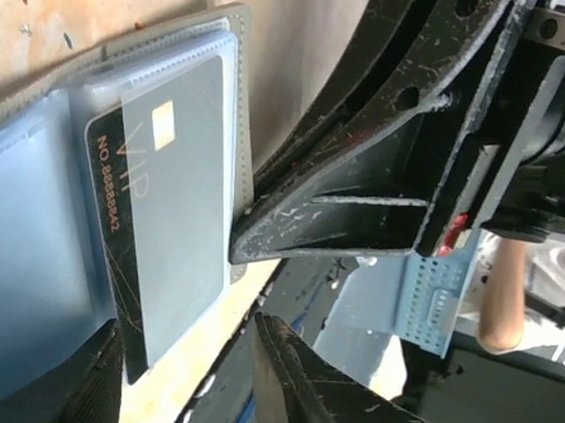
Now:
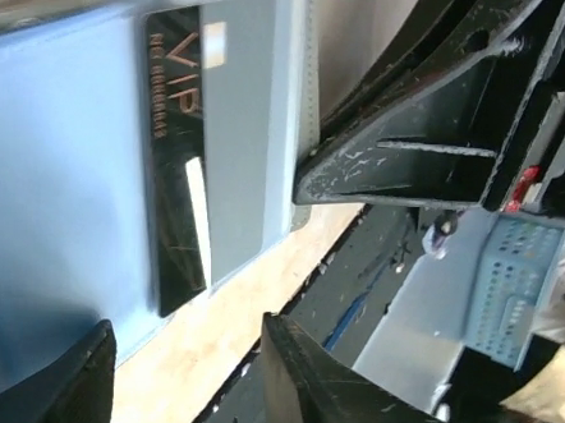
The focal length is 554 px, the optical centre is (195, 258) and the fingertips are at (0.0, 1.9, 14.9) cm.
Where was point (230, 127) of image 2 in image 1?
[177, 204]
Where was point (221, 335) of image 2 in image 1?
[162, 391]
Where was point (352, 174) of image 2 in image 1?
[287, 230]
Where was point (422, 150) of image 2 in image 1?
[356, 203]
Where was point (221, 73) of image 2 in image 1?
[169, 151]
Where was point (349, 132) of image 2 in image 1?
[284, 190]
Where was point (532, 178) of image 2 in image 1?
[462, 225]
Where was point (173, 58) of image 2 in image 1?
[122, 153]
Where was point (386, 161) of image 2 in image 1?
[322, 214]
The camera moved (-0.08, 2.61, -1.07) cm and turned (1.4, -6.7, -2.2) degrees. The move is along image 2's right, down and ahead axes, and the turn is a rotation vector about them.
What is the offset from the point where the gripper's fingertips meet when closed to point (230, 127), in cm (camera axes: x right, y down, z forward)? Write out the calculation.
Same point in image 1: (177, 204)
Lens distortion: small
With the camera's turn undone = (177, 204) rotated by (-1.4, 6.7, 2.2) degrees = (244, 218)
Parallax in y = 218 - 127 = 91 px
Pixels from centre = 218 - 258 = -40 px
Depth = (focal length × move down - pixels from centre × move ahead) / parallax = (554 × 2.61 - (-40) × (-1.07)) / 91 = (1445.94 - 42.8) / 91 = 1403.14 / 91 = 15.4 cm
Right of the camera = (x - centre x) × depth / focal length = (230 - 195) × 15.4 / 554 = 1.0 cm
Down from the camera = (y - centre y) × depth / focal length = (127 - 258) × 15.4 / 554 = -3.6 cm
From the fingertips = (right, down, depth) - fingertips = (1.0, -3.6, 15.4) - (0.0, 1.9, 14.9) = (1.0, -5.5, 0.5) cm
Between the fingers? no
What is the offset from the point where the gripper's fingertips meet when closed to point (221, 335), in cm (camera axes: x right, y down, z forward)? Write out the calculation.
Same point in image 1: (162, 391)
Lens distortion: small
With the camera's turn undone = (162, 391) rotated by (-1.4, 6.7, 2.2) degrees = (221, 405)
Parallax in y = 405 - 335 = 70 px
Pixels from centre = 405 - 258 = 147 px
Depth = (focal length × move down - pixels from centre × move ahead) / parallax = (554 × 2.61 - 147 × (-1.07)) / 70 = (1445.94 - (-157.29)) / 70 = 1603.23 / 70 = 22.9 cm
Right of the camera = (x - centre x) × depth / focal length = (221 - 195) × 22.9 / 554 = 1.1 cm
Down from the camera = (y - centre y) × depth / focal length = (335 - 258) × 22.9 / 554 = 3.2 cm
From the fingertips = (right, down, depth) - fingertips = (1.1, 3.2, 22.9) - (0.0, 1.9, 14.9) = (1.1, 1.3, 8.0) cm
Between the fingers? no
